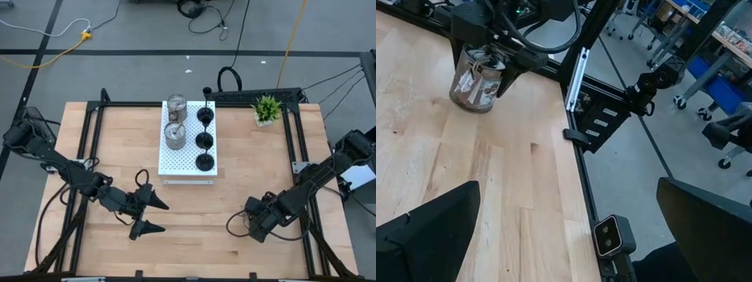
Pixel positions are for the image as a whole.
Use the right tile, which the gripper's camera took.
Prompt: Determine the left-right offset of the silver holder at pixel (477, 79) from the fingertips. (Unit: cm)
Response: 11.1 cm left.

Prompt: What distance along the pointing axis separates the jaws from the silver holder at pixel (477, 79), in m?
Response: 0.296 m.

